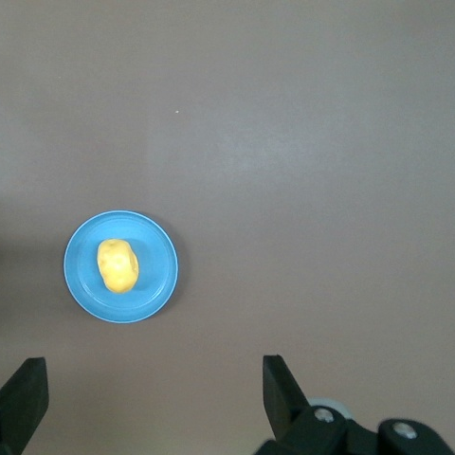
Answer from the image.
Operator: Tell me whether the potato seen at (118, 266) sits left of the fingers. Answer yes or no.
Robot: yes
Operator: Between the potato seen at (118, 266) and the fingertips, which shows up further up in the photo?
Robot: The potato seen at (118, 266) is further up in the photo.
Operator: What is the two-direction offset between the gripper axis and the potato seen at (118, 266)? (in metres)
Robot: Move the gripper 0.085 metres left and 0.052 metres down.
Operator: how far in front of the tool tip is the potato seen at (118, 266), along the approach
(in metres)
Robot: 0.431 metres ahead.
